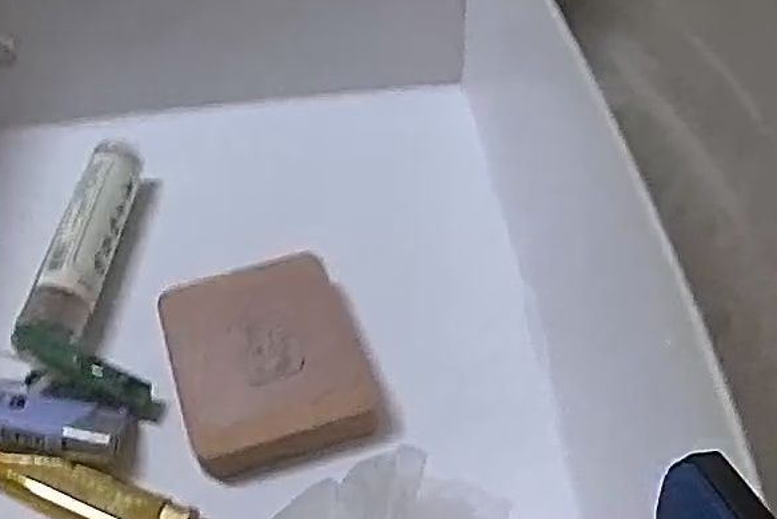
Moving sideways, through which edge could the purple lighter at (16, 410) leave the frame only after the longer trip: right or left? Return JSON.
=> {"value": "right"}
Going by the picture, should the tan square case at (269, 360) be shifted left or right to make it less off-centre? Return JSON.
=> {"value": "right"}
